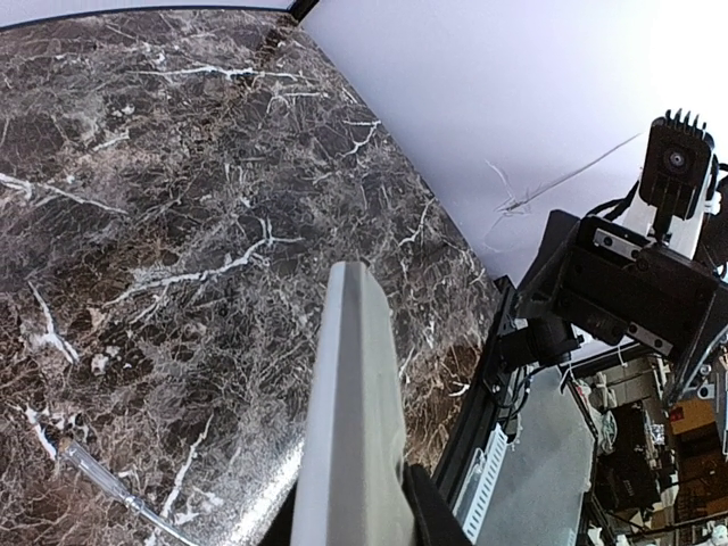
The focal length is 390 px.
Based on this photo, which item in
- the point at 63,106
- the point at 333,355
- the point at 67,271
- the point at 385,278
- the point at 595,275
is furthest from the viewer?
the point at 385,278

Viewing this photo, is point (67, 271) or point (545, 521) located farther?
point (545, 521)

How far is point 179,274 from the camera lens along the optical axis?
31.5 centimetres

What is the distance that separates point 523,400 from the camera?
0.607m

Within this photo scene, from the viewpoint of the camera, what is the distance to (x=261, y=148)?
0.446 meters

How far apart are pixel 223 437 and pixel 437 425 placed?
281 millimetres

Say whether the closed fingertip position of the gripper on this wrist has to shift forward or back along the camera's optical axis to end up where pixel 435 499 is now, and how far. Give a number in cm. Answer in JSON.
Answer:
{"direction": "back", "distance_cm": 2.1}

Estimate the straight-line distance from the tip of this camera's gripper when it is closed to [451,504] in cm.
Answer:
41.7

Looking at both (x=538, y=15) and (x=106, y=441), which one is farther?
(x=538, y=15)

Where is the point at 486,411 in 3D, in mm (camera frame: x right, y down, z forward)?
(199, 207, 544)

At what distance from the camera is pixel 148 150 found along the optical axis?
335 millimetres

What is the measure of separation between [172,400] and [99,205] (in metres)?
0.176

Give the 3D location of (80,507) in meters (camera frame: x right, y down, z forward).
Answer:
(-0.186, 0.158, 0.186)

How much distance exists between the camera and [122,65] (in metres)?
0.343

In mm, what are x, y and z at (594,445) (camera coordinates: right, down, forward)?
(646, 460, 846)

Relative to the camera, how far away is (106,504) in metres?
0.200

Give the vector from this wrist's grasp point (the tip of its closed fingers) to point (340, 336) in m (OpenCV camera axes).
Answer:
(-0.006, -0.037, 0.012)

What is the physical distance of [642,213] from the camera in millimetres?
189

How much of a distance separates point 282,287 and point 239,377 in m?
0.107

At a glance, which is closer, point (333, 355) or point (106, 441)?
point (333, 355)

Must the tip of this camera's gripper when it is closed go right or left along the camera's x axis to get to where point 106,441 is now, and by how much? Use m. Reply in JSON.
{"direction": "left", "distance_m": 0.178}

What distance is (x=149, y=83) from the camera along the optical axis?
36.2cm

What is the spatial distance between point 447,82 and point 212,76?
1.437 feet

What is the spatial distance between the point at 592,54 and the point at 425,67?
0.314 meters

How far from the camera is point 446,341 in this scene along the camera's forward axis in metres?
0.544

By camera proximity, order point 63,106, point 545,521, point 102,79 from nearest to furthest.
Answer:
point 63,106
point 102,79
point 545,521

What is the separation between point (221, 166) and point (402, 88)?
0.469 m
